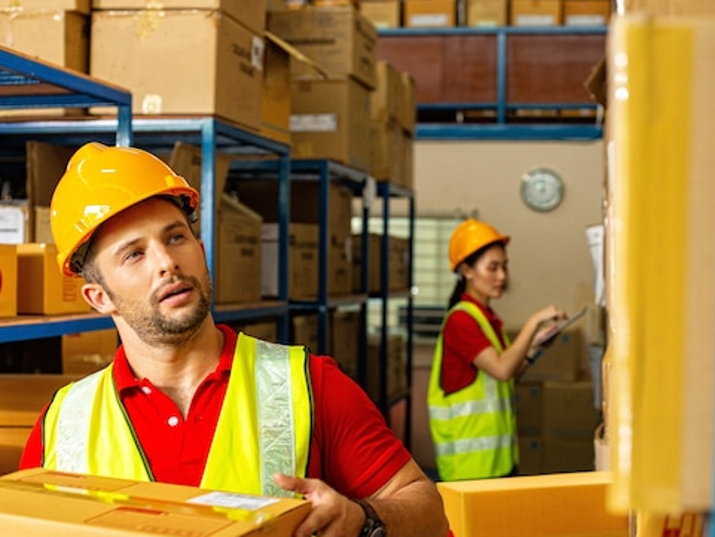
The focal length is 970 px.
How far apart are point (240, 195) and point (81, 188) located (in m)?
3.38

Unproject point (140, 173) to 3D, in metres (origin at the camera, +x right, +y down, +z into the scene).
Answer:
(-0.51, -0.22, 2.30)

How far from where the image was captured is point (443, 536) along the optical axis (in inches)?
83.1

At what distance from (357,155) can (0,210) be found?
2.43 metres

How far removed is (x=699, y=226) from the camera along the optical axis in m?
0.92

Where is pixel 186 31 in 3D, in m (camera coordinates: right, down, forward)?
(-0.67, -0.92, 3.81)

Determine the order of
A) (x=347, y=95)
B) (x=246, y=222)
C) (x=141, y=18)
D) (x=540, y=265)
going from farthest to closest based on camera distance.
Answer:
(x=540, y=265) > (x=347, y=95) > (x=246, y=222) > (x=141, y=18)

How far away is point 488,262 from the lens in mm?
5080

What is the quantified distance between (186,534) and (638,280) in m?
0.76

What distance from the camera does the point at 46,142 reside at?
4.36m

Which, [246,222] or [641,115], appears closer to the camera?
[641,115]

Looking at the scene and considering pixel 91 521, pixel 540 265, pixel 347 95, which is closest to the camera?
pixel 91 521

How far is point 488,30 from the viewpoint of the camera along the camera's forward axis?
9.18 meters

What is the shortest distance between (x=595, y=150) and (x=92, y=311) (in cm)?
622

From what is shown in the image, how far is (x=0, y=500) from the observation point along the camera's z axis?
5.14 feet

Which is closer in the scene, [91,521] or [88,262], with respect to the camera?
[91,521]

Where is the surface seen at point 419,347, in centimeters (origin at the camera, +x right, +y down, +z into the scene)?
(56, 71, 869)

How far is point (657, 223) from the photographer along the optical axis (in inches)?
36.4

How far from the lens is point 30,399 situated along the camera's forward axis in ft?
10.7

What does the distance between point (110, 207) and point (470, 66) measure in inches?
292

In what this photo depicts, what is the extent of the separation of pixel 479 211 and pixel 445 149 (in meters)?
0.65

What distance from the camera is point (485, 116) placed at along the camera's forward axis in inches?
388
